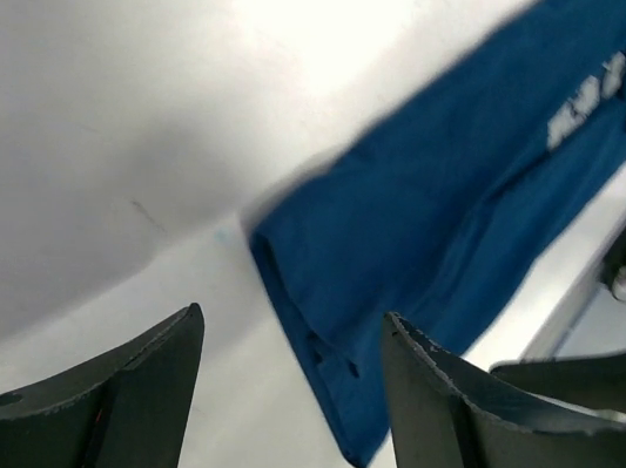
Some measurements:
Operator: Should the end effector go left or right so it's aligned with the blue cloth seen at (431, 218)?
Robot: right
Operator: For this image, determine the depth of the blue cloth. I need it in cm. Number only.
Robot: 27.6
